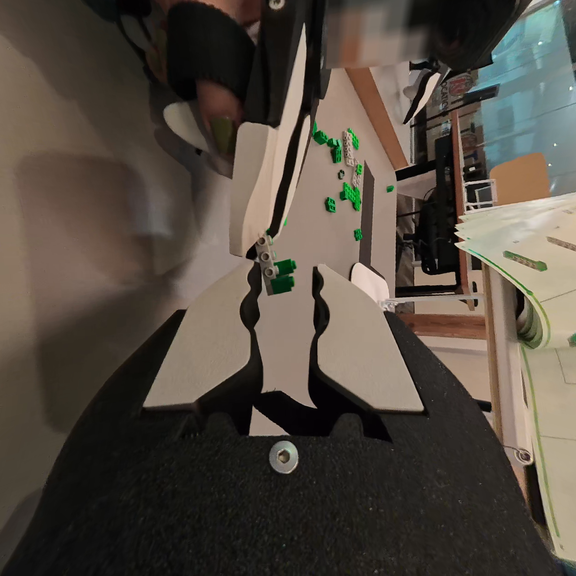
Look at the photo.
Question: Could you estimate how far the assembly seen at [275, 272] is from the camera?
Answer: 5.2 inches

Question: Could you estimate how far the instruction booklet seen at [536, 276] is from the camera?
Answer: 9.2 inches

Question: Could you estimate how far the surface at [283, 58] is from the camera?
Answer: 3.4 inches

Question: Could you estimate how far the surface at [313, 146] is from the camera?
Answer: 11.4 inches

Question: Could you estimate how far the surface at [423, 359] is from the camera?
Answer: 3.0 inches

